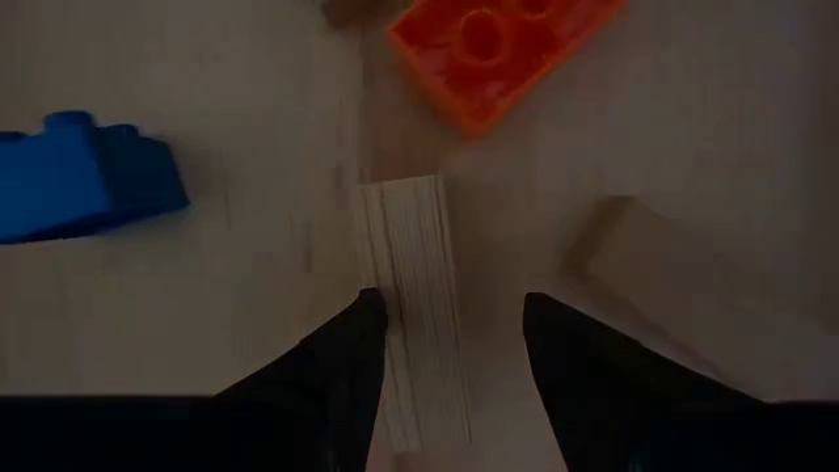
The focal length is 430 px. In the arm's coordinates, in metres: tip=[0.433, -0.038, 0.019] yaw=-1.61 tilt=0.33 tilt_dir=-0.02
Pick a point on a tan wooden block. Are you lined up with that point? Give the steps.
Tan wooden block: at (413, 283)
Going straight down, the gripper lands at: (461, 311)
Offset right in the picture ≈ -0.012 m
Offset up in the picture ≈ 0.008 m
Picture right, in the arm's axes = (cos(yaw), sin(yaw)) = (cos(-1.61), sin(-1.61)) = (-0.039, -0.999)
Picture up, in the arm's axes = (-sin(yaw), cos(yaw)) = (0.999, -0.039)
Move = offset right × picture right + offset up × picture up = -0.012 × (-0.039, -0.999) + 0.008 × (0.999, -0.039) = (0.008, 0.012) m
Goal = tip + move = (0.433, -0.038) + (0.008, 0.012) = (0.441, -0.026) m
Length of the move = √(0.008² + 0.012²) = 0.014 m
Lined up (within 0.02 m)? 0.014 < 0.02, so yes
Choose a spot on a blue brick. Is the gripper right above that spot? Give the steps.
Blue brick: at (79, 177)
Going straight down, the gripper lands at: (461, 311)
Offset right in the picture ≈ -0.083 m
Offset up in the picture ≈ 0.033 m
Picture right, in the arm's axes = (cos(yaw), sin(yaw)) = (cos(-1.61), sin(-1.61)) = (-0.039, -0.999)
Picture up, in the arm's axes = (-sin(yaw), cos(yaw)) = (0.999, -0.039)
Move = offset right × picture right + offset up × picture up = -0.083 × (-0.039, -0.999) + 0.033 × (0.999, -0.039) = (0.036, 0.082) m
Goal = tip + move = (0.433, -0.038) + (0.036, 0.082) = (0.469, 0.044) m
Length of the move = √(0.036² + 0.082²) = 0.090 m
Lined up (within 0.02 m)? 0.090 ≥ 0.02, so no
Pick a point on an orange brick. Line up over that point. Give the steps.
Orange brick: at (505, 47)
Going straight down, the gripper lands at: (461, 311)
Offset right in the picture ≈ 0.010 m
Offset up in the picture ≈ 0.063 m
Picture right, in the arm's axes = (cos(yaw), sin(yaw)) = (cos(-1.61), sin(-1.61)) = (-0.039, -0.999)
Picture up, in the arm's axes = (-sin(yaw), cos(yaw)) = (0.999, -0.039)
Move = offset right × picture right + offset up × picture up = 0.010 × (-0.039, -0.999) + 0.063 × (0.999, -0.039) = (0.063, -0.012) m
Goal = tip + move = (0.433, -0.038) + (0.063, -0.012) = (0.496, -0.050) m
Length of the move = √(0.063² + (-0.012)²) = 0.064 m
Already lined up (within 0.02 m)? 0.064 ≥ 0.02, so no
